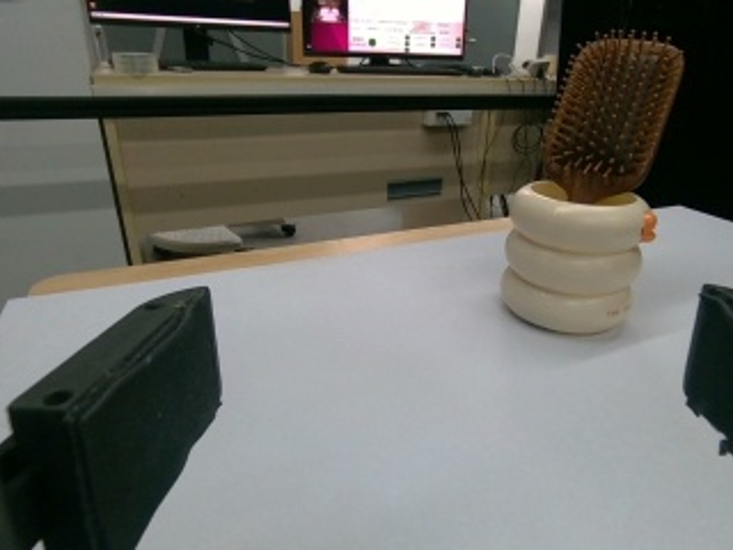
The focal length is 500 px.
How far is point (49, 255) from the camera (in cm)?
127.2
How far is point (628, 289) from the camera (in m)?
0.375
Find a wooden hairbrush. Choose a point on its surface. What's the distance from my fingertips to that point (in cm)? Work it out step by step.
Where the fingertips would meet: pixel (439, 308), depth ≈ 11.4 cm
Wooden hairbrush: pixel (612, 101), depth ≈ 37.4 cm
Ahead = object depth - fingertip depth = 37.4 - 11.4 = 26.0 cm
Right of the fingertips ≈ 15.3 cm
Down from the fingertips ≈ -13.8 cm
Distance = sqrt(ahead^2 + right^2 + down^2) = sqrt(26.0^2 + 15.3^2 + (-13.8)^2) = 33.2 cm
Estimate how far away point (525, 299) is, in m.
0.380
